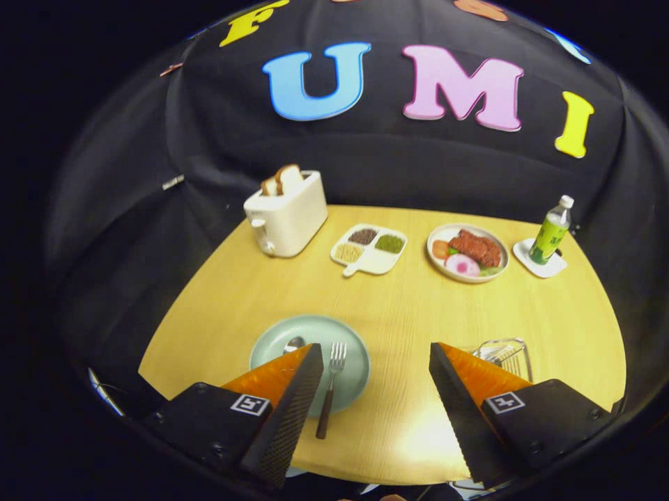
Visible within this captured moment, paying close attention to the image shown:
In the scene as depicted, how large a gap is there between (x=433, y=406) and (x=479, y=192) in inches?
27.59

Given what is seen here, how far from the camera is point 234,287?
20.85 inches

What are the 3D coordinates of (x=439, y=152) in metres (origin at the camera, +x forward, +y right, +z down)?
(0.569, 0.295, -0.341)

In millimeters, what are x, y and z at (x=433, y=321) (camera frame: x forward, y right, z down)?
(360, 172, 145)

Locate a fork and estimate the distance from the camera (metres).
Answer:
(332, 383), 0.297 metres

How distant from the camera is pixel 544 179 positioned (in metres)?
0.484

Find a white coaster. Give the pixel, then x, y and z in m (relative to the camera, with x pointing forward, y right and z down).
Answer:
(549, 269), at (0.369, 0.513, 0.048)

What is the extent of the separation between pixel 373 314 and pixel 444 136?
1.924ft

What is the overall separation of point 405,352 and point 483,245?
0.339m

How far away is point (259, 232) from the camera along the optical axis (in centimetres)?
54.4

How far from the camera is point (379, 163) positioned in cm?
65.3

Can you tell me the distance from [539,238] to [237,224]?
3.736 ft

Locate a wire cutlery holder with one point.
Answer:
(504, 351)

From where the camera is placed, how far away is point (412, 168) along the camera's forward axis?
633mm

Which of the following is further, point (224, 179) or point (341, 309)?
point (224, 179)

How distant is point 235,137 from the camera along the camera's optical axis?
0.694 metres

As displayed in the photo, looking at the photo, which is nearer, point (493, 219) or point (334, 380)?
point (334, 380)

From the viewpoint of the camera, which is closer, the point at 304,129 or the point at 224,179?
the point at 304,129

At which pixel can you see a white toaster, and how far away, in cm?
(286, 212), 50.5 cm

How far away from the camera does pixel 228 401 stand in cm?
6.8

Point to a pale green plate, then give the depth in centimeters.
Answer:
[276, 334], 37.6 centimeters

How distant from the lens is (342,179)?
28.74 inches

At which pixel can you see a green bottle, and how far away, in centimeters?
(551, 233), 32.2 centimeters
